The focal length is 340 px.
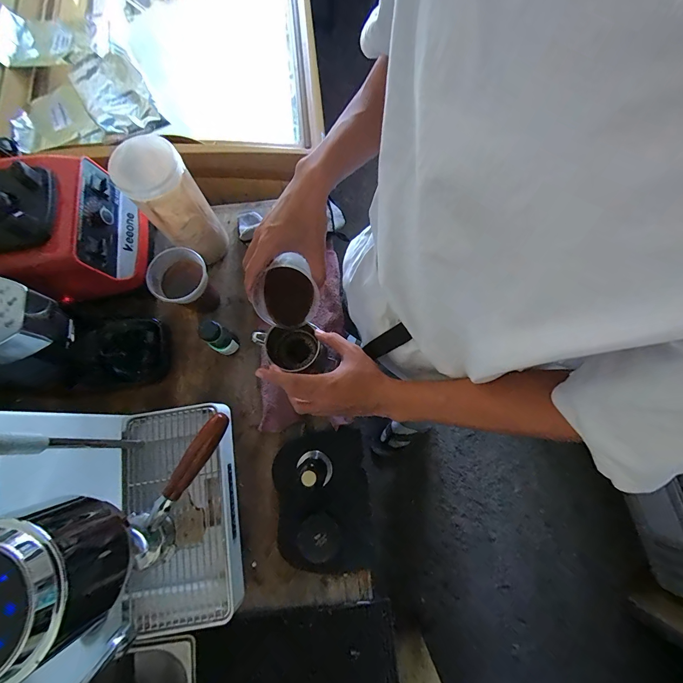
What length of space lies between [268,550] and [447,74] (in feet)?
2.016

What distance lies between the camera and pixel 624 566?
1.133 metres

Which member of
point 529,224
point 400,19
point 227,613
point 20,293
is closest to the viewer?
point 529,224

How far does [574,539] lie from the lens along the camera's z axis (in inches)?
47.27

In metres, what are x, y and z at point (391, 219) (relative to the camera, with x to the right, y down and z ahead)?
(0.050, -0.122, 0.339)

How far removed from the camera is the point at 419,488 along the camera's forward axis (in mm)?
1274

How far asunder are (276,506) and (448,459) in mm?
928

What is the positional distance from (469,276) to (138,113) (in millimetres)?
800

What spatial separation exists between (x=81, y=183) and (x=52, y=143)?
30.7cm

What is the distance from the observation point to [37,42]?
770 mm

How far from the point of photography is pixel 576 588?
1.156 meters

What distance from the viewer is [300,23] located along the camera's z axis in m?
0.823

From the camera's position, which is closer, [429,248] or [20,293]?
[429,248]

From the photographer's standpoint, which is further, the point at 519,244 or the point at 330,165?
the point at 330,165

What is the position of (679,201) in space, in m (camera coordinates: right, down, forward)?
(0.140, -0.058, 0.140)

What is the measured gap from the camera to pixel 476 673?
1.122 meters

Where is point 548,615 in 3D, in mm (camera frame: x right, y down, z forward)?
(700, 927, 1147)

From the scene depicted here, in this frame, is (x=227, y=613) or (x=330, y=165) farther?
(x=227, y=613)

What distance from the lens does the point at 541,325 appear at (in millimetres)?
231

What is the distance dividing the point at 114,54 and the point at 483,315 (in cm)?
102.6

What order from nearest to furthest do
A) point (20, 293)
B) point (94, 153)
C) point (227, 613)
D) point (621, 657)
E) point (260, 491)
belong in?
point (20, 293)
point (227, 613)
point (260, 491)
point (94, 153)
point (621, 657)

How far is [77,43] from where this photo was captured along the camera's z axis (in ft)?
2.619

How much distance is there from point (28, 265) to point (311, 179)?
1.313 feet
